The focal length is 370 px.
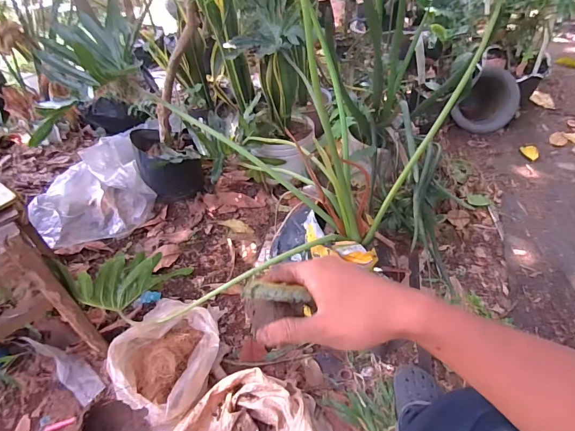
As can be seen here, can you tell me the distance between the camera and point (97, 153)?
1.388 m

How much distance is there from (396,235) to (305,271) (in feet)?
2.400

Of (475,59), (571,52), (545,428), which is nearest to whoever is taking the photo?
(545,428)

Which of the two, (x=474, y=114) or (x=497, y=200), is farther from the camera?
(x=474, y=114)

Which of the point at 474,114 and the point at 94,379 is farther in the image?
the point at 474,114

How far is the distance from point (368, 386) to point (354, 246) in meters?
0.334

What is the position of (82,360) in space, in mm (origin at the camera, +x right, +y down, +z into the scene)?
(-494, 349, 915)

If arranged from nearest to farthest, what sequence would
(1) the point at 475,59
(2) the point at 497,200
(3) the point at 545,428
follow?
(3) the point at 545,428 < (1) the point at 475,59 < (2) the point at 497,200

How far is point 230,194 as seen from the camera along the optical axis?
4.505 ft

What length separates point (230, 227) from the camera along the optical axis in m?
1.248

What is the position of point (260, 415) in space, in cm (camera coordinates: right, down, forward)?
(-5.4, 39.5, 73.5)

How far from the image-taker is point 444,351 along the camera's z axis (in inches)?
11.52

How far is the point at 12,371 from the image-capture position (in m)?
0.896

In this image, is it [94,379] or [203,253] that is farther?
[203,253]

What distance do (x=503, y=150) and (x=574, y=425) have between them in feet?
4.706

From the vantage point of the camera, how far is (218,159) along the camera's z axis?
3.756ft

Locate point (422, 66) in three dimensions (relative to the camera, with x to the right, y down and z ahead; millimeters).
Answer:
(465, -512, 1266)

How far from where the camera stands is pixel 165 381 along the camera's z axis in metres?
0.713

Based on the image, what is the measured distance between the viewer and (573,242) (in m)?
1.079

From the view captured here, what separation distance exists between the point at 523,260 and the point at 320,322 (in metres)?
0.990

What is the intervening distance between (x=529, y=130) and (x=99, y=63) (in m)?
1.644

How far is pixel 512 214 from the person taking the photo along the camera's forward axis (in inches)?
46.63

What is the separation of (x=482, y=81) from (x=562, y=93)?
60.1cm
